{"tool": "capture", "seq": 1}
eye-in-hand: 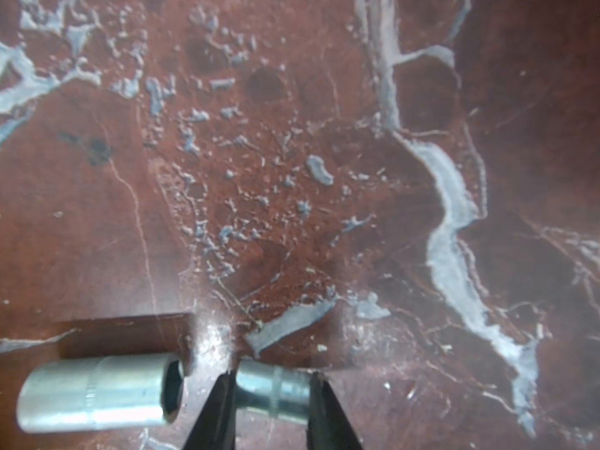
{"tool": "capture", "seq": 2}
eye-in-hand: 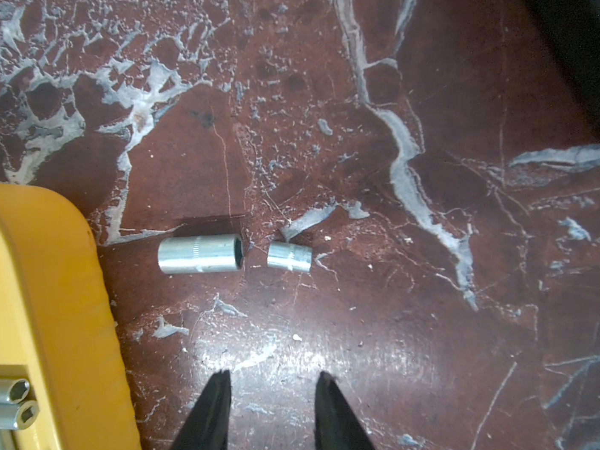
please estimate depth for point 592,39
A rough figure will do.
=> 5 inches
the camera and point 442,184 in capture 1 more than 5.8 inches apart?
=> No
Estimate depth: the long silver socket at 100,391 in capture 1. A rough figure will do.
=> 3 inches
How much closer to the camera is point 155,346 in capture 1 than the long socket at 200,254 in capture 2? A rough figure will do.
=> 2 inches
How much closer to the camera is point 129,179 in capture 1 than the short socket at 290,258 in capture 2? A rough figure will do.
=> 3 inches
